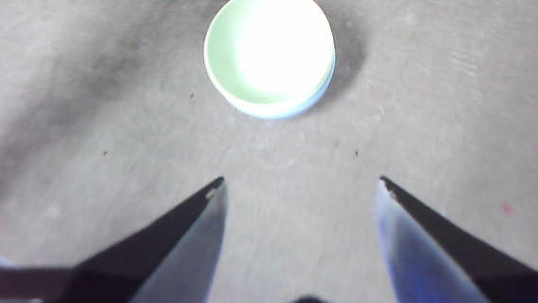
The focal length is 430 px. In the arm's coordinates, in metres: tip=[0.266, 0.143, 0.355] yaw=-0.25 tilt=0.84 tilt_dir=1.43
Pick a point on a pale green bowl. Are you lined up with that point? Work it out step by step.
Pale green bowl: at (269, 42)
Spot straight below the gripper: (337, 287)
Gap right in the picture ~ -0.075 m
Gap up in the picture ~ 0.268 m
Picture right, in the arm's axes = (cos(yaw), sin(yaw)) = (cos(-0.25), sin(-0.25)) = (0.969, -0.247)
Picture up, in the arm's axes = (-sin(yaw), cos(yaw)) = (0.247, 0.969)
Move = gap right * picture right + gap up * picture up = -0.075 * (0.969, -0.247) + 0.268 * (0.247, 0.969) = (-0.006, 0.278) m
New position = tip + move = (0.266, 0.143) + (-0.006, 0.278) = (0.260, 0.421) m
Distance to move = sqrt((-0.006)**2 + 0.278**2) = 0.278 m
Lined up (within 0.02 m)? 0.278 >= 0.02, so no
